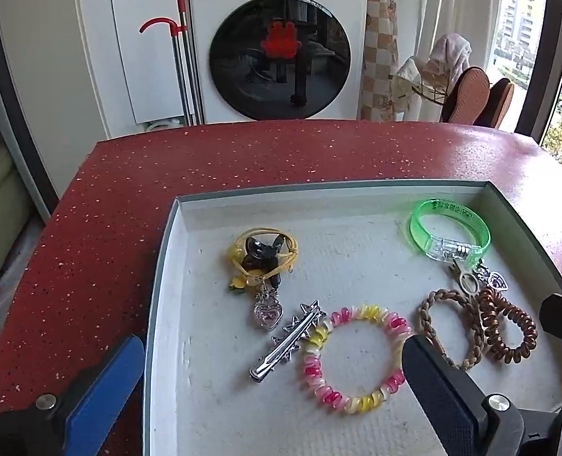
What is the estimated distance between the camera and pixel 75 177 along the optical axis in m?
0.32

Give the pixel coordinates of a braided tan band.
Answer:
(452,322)

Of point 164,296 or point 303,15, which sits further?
point 303,15

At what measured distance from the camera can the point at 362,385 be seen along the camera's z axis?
156 millimetres

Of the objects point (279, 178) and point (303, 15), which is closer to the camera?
point (279, 178)

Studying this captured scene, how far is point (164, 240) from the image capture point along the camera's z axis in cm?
19.7

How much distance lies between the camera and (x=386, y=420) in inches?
5.51

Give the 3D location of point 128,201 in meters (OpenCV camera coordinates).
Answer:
(-0.154, -0.028, 0.289)

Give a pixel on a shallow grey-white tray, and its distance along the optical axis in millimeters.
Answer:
(168,284), 188 millimeters

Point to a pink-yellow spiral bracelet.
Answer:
(355, 357)

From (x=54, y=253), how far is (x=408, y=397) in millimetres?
311

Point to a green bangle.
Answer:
[450, 225]

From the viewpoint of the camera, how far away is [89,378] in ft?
0.23

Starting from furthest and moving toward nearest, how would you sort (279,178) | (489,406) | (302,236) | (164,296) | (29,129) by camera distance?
(29,129)
(279,178)
(302,236)
(164,296)
(489,406)

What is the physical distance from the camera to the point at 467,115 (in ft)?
2.38

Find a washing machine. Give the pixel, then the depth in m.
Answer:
[278,50], 0.940 m

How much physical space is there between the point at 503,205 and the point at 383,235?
128 mm

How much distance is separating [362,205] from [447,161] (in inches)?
7.07

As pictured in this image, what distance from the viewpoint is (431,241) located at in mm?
222

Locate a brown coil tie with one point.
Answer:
[507, 324]

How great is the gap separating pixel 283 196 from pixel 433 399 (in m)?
0.19

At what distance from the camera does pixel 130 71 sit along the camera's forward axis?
91.0cm

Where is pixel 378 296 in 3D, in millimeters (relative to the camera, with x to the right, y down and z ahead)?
(67, 46, 200)
